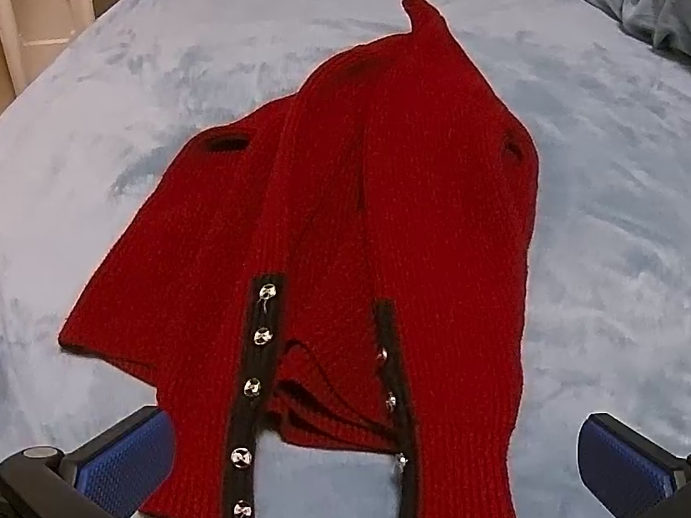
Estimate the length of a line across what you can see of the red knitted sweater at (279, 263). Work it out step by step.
True size ≈ 35.7 cm
Endpoints: (107, 255), (526, 276)
Apparent size = √((526 - 107)² + (276 - 255)²) = 420 px
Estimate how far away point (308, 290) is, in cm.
45.5
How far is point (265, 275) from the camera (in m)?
0.439
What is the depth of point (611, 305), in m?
0.516
